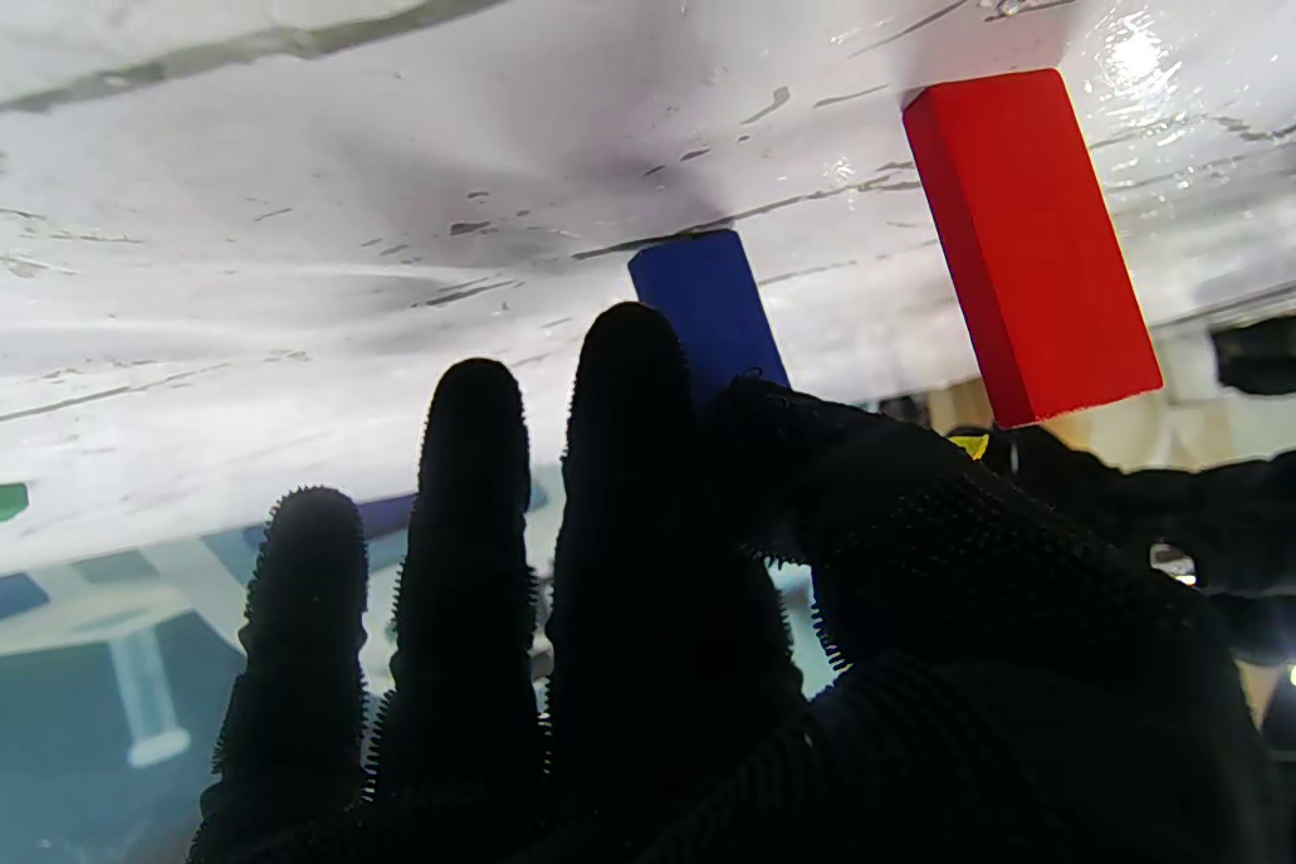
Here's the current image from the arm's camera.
What's the overall length of the small red wooden domino block located at <1028, 240>?
Answer: 0.044 m.
How far does the small blue wooden domino block located at <705, 308> lie from the point of view of this shot?
Answer: 0.112 m.
Teleop here, how wide is the small red wooden domino block located at <1028, 240> so I can set the jaws?
Answer: 0.021 m.
Please report the distance between the lens and the small red wooden domino block located at <1028, 240>.
Answer: 0.085 m.
